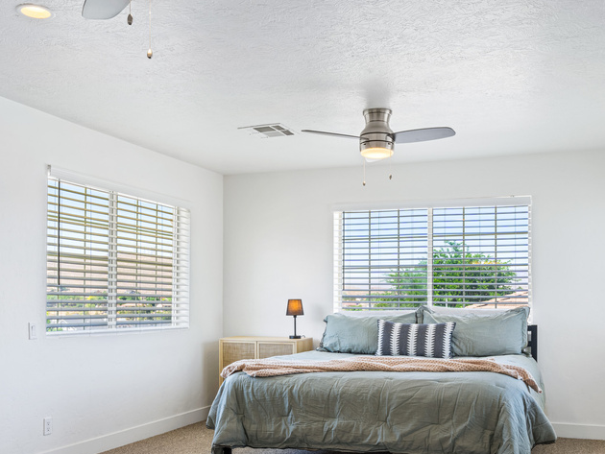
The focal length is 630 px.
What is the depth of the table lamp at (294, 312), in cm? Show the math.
Endpoints: (295, 299), (295, 339)
True size ≈ 37.1 cm
Apparent size = 339 - 299 = 40 px
Depth = focal length × true size / apparent size = 630 × 37.1 / 40 = 584.3 cm
